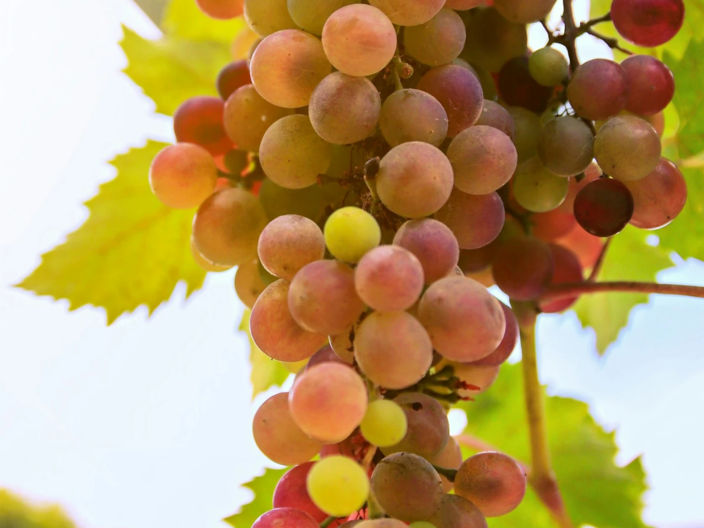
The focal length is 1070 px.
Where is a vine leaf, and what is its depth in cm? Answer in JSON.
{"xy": [121, 247], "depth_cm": 28.6}
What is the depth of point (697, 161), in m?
0.23
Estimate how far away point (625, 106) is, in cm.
21.1
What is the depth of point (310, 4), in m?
0.20
